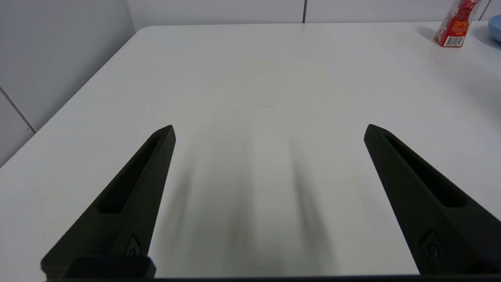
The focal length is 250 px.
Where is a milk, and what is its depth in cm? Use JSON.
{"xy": [454, 24], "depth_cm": 44.0}
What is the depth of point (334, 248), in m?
0.186
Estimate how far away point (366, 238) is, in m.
0.191
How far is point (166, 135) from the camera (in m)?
0.110
